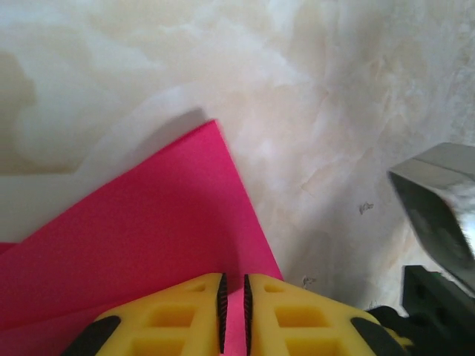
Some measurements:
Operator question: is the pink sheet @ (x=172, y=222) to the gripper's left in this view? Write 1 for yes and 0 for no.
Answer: 1
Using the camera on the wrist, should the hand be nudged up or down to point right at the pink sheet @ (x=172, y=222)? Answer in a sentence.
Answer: In the camera picture, the jaws need to travel toward the pink sheet @ (x=172, y=222) by going up.
